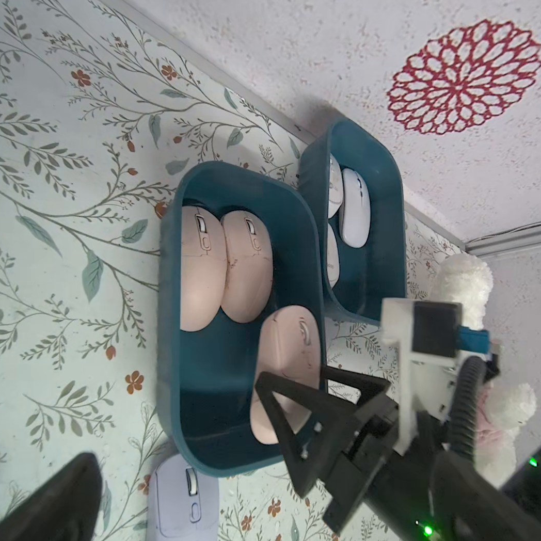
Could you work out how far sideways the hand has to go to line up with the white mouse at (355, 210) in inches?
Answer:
right by 4.8
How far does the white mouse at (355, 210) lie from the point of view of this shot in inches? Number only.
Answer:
19.8
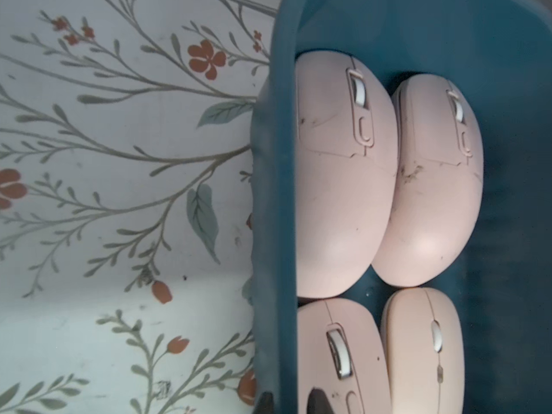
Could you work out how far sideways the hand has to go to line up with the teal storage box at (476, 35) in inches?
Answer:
right by 3.2
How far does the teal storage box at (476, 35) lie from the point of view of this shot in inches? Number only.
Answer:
5.1
